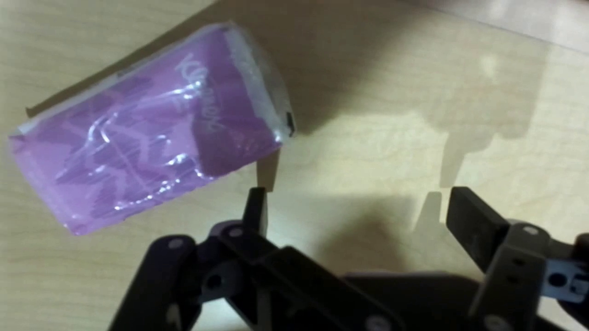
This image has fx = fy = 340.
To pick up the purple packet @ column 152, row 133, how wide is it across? About 0.059 m
